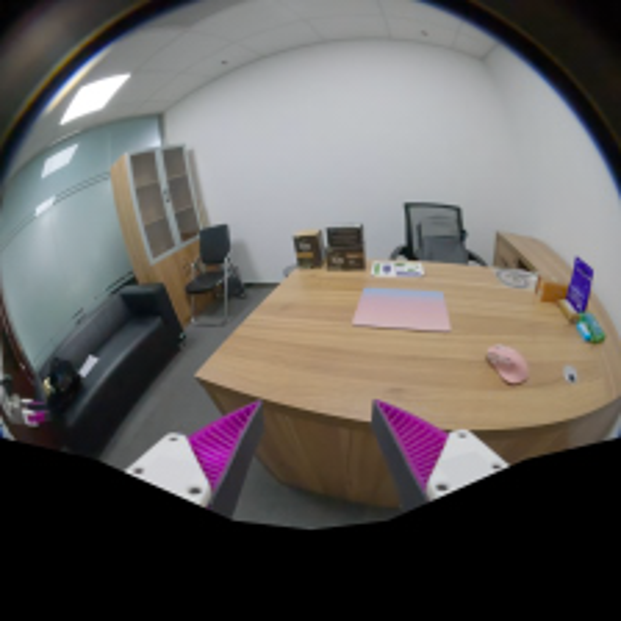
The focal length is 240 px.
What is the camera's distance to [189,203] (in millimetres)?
2167

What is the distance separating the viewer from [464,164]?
1.374m

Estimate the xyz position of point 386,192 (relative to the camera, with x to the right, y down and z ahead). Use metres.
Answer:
(0.622, -0.962, 1.761)

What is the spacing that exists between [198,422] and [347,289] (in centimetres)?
117.0

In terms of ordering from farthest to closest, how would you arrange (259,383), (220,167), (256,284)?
1. (256,284)
2. (220,167)
3. (259,383)

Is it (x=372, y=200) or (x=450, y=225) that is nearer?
(x=450, y=225)

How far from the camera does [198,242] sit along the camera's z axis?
233.7 centimetres

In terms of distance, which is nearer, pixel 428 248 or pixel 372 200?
pixel 428 248

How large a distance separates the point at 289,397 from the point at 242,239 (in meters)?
2.319

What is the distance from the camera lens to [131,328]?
1568 mm

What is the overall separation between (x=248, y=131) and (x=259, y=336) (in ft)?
7.092

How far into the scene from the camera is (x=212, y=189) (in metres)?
2.243

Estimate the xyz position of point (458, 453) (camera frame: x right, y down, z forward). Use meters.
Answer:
(0.062, 0.060, 0.073)

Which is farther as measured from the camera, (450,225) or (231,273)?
(231,273)

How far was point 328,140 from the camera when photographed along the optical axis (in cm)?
166.3

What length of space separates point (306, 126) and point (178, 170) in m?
1.366

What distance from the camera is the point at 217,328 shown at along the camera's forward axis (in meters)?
2.124

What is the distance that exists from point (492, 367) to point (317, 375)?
15.29 inches

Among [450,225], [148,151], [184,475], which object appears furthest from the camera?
[148,151]

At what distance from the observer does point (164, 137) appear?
199.4cm

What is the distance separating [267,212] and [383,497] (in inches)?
92.66

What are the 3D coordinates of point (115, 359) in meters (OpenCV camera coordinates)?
(-1.355, 0.340, 1.229)

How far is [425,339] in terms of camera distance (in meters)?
0.527
